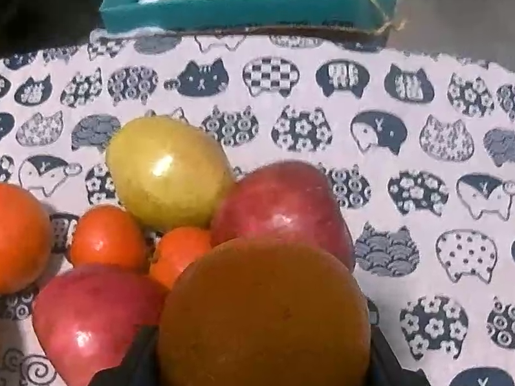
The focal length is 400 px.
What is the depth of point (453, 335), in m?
0.198
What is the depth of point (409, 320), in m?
0.206
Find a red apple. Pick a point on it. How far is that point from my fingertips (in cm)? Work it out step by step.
Where the fingertips would meet: pixel (262, 345), depth ≈ 12.9 cm
Red apple: pixel (284, 200), depth ≈ 16.3 cm
Ahead = object depth - fingertip depth = 16.3 - 12.9 = 3.4 cm
Right of the fingertips ≈ 0.9 cm
Down from the fingertips ≈ -5.1 cm
Distance = sqrt(ahead^2 + right^2 + down^2) = sqrt(3.4^2 + 0.9^2 + (-5.1)^2) = 6.2 cm
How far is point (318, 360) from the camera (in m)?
0.092
